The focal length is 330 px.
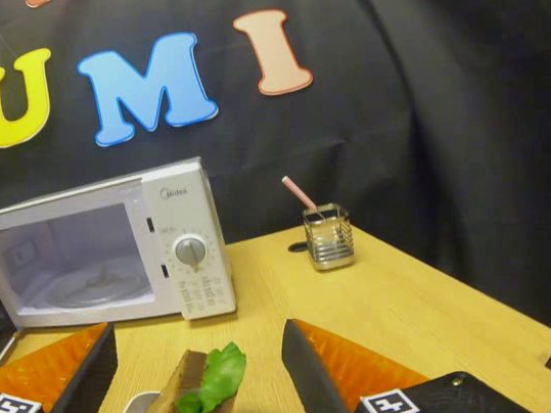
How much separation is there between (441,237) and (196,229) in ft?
2.120

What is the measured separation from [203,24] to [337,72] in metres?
0.392

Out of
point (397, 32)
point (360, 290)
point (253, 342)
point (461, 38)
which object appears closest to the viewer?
point (253, 342)

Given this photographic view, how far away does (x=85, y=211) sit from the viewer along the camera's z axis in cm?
40.1

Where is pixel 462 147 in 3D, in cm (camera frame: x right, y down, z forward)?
(42.9, -14.1, 65.9)

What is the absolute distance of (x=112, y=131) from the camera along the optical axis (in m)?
0.768

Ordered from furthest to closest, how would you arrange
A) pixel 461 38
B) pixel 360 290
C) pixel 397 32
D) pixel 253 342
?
1. pixel 397 32
2. pixel 461 38
3. pixel 360 290
4. pixel 253 342

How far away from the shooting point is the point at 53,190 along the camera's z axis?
757 millimetres

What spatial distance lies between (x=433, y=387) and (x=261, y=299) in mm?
435

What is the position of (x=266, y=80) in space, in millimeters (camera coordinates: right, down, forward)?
(-11, -375, 819)

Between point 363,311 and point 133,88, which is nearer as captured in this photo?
point 363,311

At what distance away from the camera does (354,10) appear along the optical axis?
776 mm

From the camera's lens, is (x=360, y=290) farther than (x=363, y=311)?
Yes

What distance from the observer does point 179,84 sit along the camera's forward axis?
2.569 feet

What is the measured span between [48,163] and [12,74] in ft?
1.171

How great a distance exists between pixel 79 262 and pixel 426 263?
2.733ft

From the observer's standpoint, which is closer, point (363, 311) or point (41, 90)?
point (363, 311)

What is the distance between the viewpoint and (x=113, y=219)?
18.81 inches

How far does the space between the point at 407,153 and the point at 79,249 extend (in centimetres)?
79.4

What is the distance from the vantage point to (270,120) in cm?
83.1

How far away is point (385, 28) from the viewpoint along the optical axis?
0.721 metres

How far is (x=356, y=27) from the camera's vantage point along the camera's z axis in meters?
0.787

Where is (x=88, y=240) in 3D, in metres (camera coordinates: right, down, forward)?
(-0.352, 0.079, 0.563)
